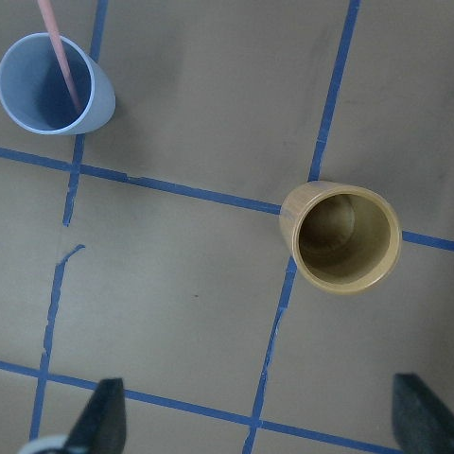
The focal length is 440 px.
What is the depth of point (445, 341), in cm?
46.4
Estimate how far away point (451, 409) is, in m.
0.475
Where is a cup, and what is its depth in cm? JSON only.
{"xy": [340, 229], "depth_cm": 44.0}
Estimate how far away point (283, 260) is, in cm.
46.1
